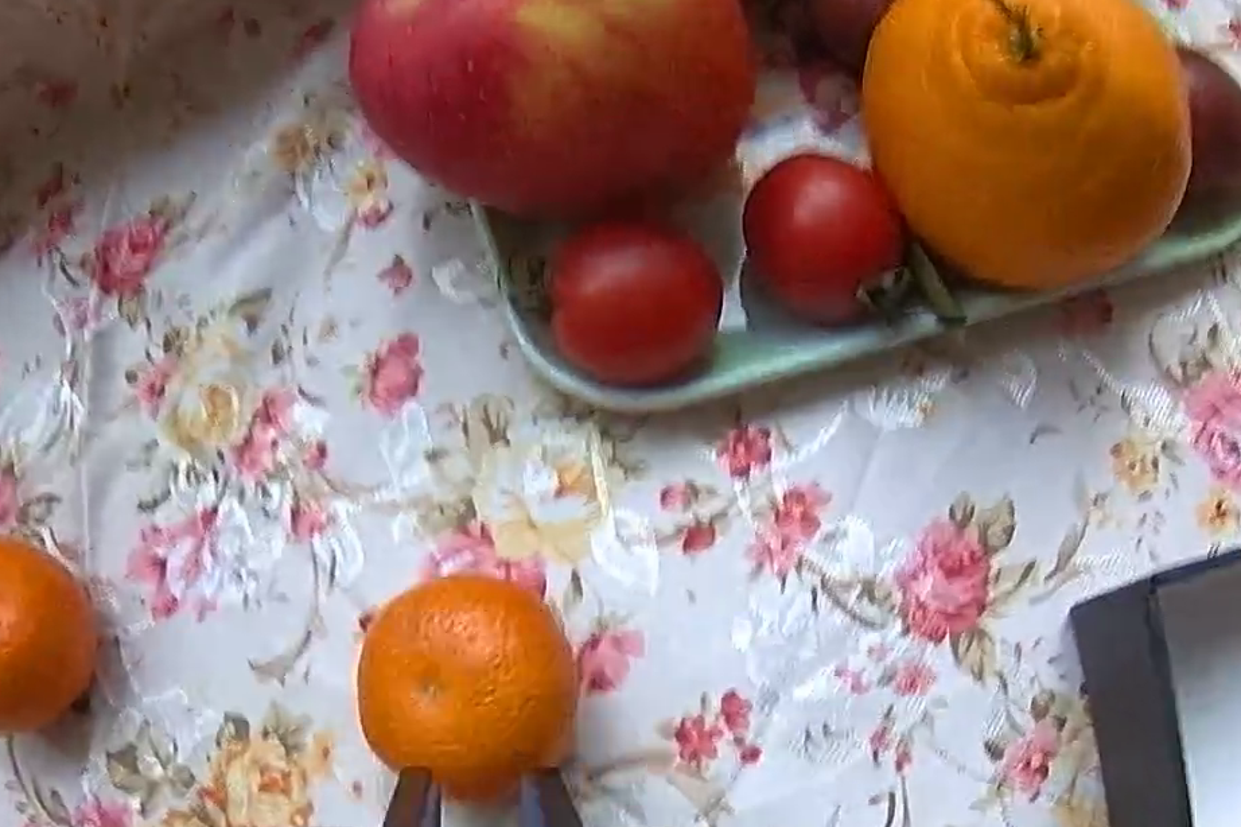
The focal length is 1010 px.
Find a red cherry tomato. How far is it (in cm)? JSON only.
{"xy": [637, 292], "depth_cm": 18.1}
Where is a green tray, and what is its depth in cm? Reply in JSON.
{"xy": [763, 346], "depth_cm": 19.5}
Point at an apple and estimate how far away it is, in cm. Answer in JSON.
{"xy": [547, 49], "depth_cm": 14.9}
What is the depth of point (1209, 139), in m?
0.160
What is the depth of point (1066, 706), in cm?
17.2
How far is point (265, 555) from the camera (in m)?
0.214
